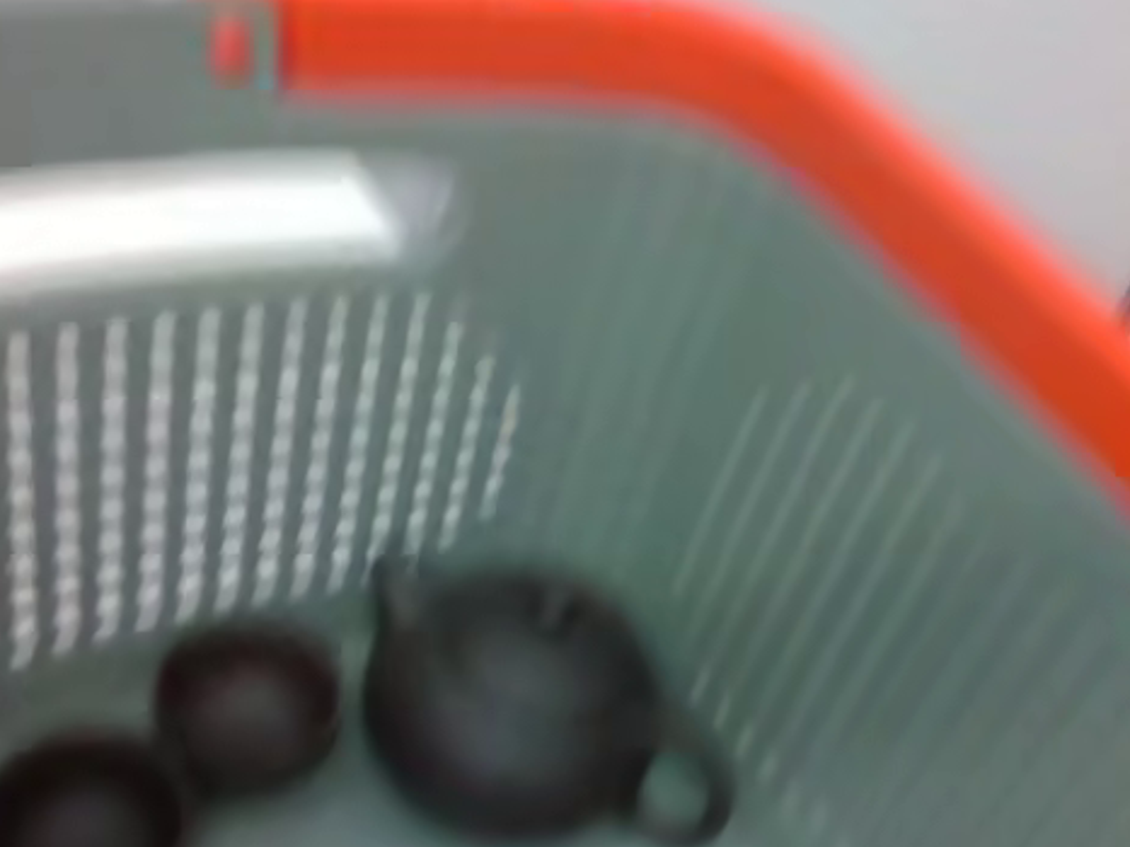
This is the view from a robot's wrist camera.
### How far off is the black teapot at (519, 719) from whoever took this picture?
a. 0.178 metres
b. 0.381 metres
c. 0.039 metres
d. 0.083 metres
b. 0.381 metres

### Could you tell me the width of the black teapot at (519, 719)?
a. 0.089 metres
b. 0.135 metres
a. 0.089 metres

